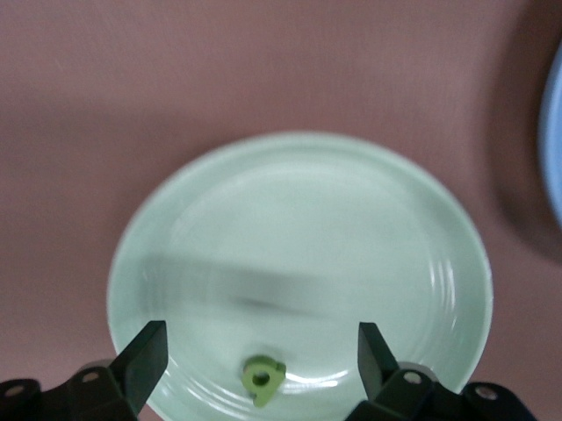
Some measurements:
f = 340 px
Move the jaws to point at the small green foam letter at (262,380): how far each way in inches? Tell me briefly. Translate 0.1 inches to the left and 1.7 inches down.
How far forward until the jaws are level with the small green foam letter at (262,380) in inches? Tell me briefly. 1.6 inches or so.
